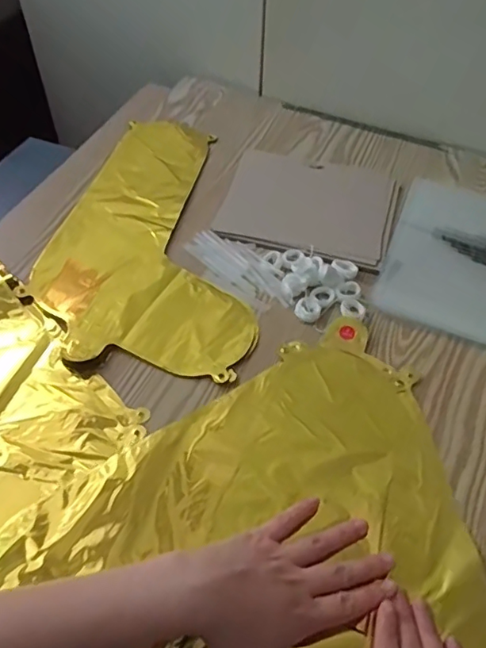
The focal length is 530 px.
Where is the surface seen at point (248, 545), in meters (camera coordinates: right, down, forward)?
(0.004, 0.157, 0.378)

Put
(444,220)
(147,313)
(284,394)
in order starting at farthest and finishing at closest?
(444,220), (147,313), (284,394)

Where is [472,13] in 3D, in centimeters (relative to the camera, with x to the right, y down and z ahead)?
(28.9, -39.3, 67.6)

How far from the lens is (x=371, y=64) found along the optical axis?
0.757 m

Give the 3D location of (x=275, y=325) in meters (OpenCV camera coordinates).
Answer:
(0.033, 0.002, 0.542)

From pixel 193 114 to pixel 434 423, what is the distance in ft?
1.872

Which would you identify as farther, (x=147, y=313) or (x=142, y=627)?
(x=147, y=313)

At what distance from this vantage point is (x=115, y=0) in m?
1.153

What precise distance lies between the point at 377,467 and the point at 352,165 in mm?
441

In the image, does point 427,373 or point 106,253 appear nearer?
point 427,373

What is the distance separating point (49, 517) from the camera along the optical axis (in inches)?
16.22

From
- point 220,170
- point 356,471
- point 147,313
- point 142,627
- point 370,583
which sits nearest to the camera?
point 142,627

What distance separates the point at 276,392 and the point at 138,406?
0.125 meters

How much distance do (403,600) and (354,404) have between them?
162mm

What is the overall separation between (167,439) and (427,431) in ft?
0.743

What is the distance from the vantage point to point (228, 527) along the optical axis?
41.2 centimetres

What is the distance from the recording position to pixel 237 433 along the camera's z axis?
46.5cm

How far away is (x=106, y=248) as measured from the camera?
602mm

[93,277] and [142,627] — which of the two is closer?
[142,627]

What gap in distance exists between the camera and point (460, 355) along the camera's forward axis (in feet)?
1.718

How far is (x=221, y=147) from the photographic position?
0.742 metres

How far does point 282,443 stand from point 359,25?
0.584 m

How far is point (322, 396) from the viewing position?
0.485 metres
